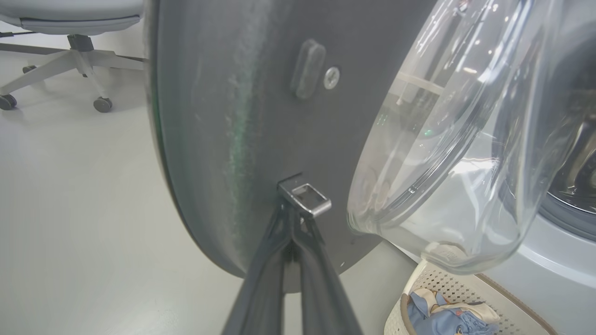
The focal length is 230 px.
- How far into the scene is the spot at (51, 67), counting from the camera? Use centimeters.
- 85.4 centimeters.
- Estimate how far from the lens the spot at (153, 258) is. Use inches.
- 19.3 inches.
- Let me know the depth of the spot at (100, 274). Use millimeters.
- 445 millimeters.
